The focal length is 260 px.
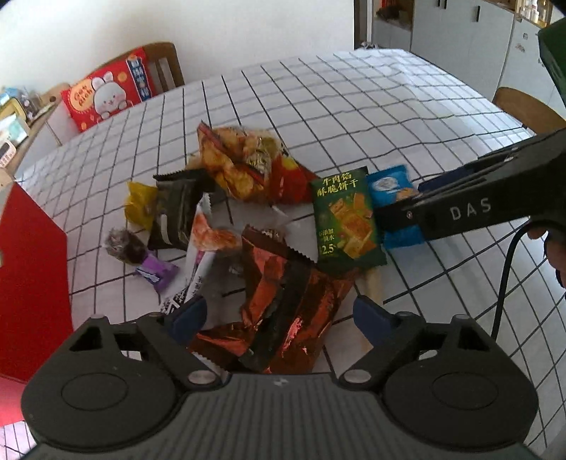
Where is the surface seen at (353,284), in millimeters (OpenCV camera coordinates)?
(51, 34, 178)

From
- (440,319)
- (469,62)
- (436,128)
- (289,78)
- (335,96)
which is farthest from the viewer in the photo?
(469,62)

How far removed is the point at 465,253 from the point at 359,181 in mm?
111

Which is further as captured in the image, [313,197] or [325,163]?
[325,163]

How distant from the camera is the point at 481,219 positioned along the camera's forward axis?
98 millimetres

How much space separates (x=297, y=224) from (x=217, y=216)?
73 millimetres

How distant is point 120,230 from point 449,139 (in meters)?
0.37

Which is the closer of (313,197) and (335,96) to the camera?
(313,197)

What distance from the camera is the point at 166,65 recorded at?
0.78 meters

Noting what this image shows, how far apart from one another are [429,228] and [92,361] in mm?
155

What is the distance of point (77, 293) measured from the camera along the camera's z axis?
0.670 ft

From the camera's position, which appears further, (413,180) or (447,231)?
(413,180)

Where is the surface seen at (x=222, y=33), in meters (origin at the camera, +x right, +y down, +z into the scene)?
(-0.232, -0.804, 0.809)

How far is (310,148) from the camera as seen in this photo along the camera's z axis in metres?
0.27

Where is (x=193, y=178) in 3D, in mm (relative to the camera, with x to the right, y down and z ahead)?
(-73, -48, 210)

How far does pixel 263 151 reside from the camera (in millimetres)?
190

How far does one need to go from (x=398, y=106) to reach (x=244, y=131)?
24.1 cm

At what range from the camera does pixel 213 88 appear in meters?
0.39

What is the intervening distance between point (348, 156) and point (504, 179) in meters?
0.19

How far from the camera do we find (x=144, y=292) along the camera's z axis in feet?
0.65

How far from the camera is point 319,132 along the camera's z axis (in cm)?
28.5

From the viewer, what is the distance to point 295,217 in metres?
0.22

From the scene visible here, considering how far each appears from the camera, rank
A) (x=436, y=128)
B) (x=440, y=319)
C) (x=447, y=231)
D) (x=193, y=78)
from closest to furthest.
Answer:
(x=447, y=231) → (x=440, y=319) → (x=436, y=128) → (x=193, y=78)
